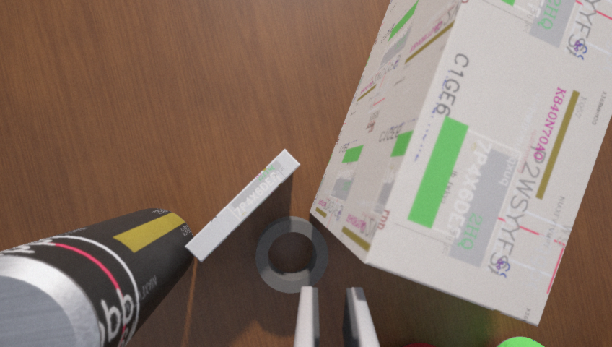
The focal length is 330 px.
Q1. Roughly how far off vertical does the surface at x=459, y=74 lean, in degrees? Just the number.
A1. 90

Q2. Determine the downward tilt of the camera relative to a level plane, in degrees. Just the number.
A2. 83

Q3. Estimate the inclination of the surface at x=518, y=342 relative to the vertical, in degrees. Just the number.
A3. 0

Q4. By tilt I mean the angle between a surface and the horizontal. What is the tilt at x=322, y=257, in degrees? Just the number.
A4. 0

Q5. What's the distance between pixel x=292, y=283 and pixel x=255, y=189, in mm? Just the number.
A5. 72

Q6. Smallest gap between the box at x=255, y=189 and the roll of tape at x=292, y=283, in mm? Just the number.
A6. 17

